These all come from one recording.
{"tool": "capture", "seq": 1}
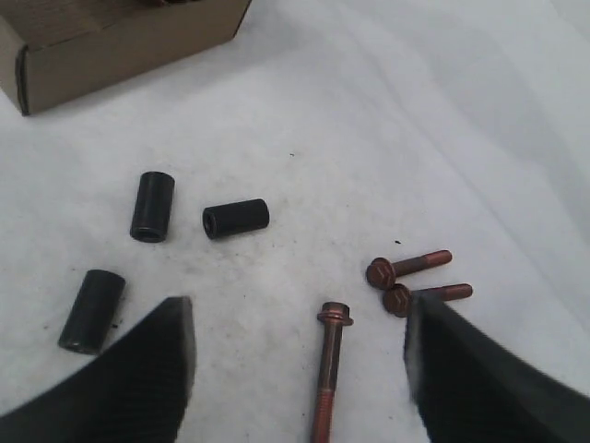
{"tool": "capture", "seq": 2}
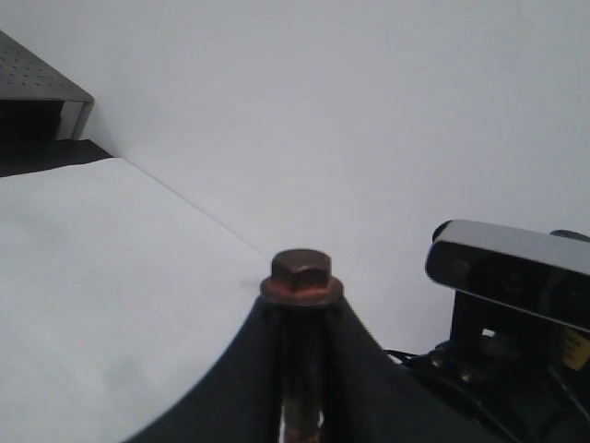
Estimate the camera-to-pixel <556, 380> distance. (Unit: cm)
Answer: 18.8 cm
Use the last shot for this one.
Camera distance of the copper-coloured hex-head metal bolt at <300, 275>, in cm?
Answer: 10.8 cm
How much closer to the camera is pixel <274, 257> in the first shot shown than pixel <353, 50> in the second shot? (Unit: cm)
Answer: 33.1 cm
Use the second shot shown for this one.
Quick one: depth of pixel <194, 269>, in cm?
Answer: 59.6 cm
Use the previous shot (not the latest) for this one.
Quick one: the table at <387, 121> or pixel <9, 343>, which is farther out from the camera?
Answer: the table at <387, 121>
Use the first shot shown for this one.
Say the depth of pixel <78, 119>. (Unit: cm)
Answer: 24.7 cm
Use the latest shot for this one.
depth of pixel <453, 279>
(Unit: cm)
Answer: 21.6 cm
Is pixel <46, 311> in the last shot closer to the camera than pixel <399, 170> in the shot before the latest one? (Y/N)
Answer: N
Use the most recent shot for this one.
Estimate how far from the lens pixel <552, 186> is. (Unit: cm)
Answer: 54.0 cm
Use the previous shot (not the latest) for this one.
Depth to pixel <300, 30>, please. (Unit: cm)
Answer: 35.6 cm
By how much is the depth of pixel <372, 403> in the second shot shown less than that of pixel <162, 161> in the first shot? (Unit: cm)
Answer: 18.8 cm
